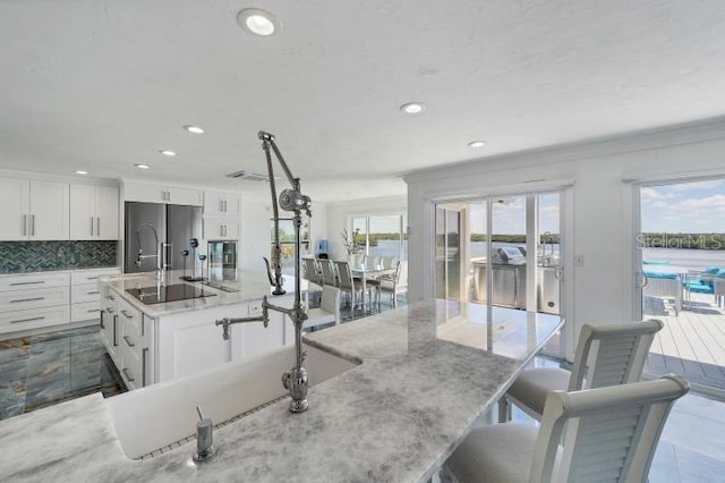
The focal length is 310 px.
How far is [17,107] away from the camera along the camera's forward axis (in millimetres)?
2117

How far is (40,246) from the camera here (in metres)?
4.55

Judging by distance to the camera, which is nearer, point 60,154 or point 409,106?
point 409,106

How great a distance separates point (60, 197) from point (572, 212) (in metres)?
6.70

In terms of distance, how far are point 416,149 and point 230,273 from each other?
262 cm

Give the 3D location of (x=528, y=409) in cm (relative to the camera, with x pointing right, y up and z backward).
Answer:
(80, -81, -148)

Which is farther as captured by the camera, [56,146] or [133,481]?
[56,146]

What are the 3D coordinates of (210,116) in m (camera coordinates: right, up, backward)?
(-1.14, 0.94, -2.30)

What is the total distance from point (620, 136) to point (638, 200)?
626 millimetres

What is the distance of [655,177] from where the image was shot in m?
2.76

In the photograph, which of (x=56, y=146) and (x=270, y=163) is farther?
(x=56, y=146)

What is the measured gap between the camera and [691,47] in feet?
4.89

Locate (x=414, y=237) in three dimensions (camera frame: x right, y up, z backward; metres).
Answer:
(0.76, 0.06, -4.54)

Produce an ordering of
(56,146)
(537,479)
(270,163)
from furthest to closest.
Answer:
(56,146) → (270,163) → (537,479)

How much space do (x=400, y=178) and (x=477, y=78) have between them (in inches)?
120

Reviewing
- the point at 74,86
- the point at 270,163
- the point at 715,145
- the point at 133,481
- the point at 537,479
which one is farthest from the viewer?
the point at 715,145

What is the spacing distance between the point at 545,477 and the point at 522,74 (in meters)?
1.88

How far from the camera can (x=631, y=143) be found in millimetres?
2846

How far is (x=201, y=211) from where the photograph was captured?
5.50 meters

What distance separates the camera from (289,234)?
795 cm

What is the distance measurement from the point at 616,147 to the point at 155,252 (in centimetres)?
617

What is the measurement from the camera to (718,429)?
212 centimetres

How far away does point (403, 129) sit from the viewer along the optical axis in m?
2.62
